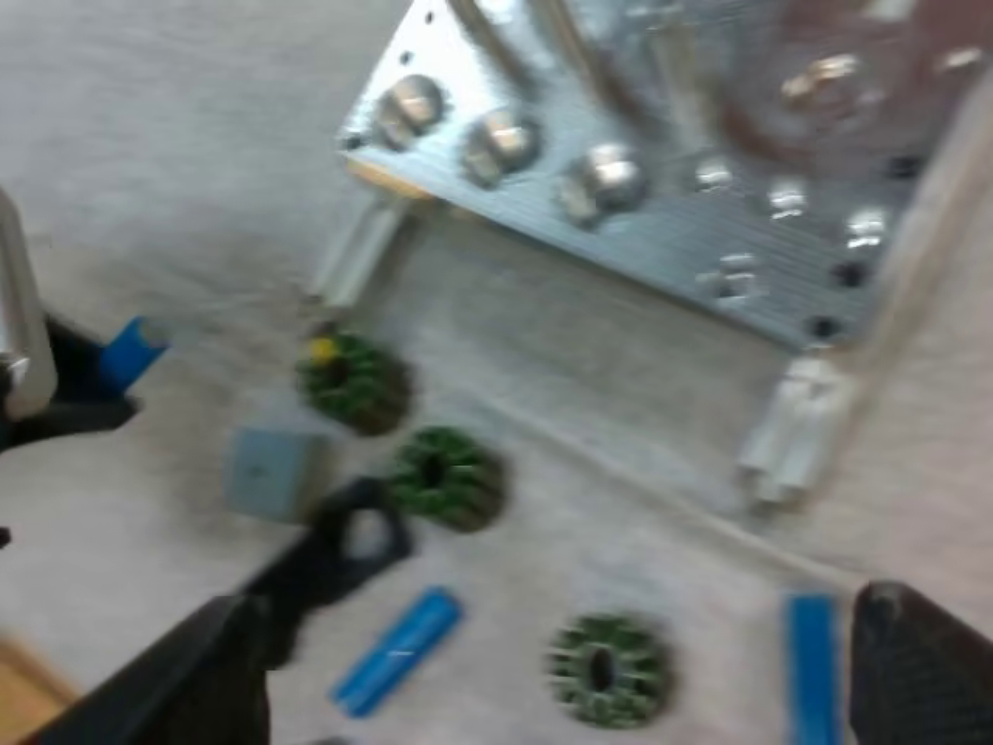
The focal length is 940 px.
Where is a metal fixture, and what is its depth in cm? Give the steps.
Location: (505, 138)
Edges: (464, 163), (536, 124)
Span in pixels = sqrt((536 - 464)^2 + (163 - 124)^2) = 82 px
True span ≈ 3.5 cm
Depth = focal length * true span / span in pixels = 940 * 3.5 / 82 = 40.1 cm
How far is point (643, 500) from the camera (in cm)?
39.8
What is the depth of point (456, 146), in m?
0.416
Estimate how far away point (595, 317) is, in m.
0.431
